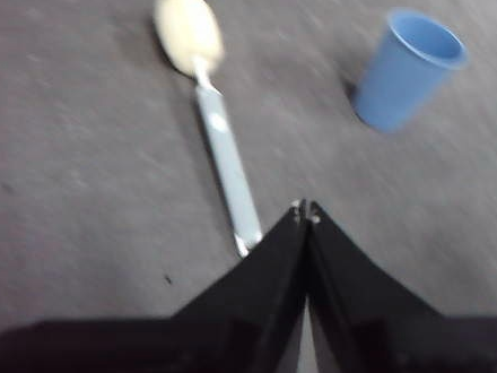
How much further along its pointing direction must the tool tip go to reach the level of the grey handle, in inches? No need to be exact. 9
How far to go forward till I'm level with the cup, in inches? No need to be exact. 14
Where is the grey handle left-right relative to the gripper fingers, and how far, in inches? No need to be exact. 2 left
Could you work out how far sideways the hand has to go to line up with the cup, in inches? No need to be exact. 3 right
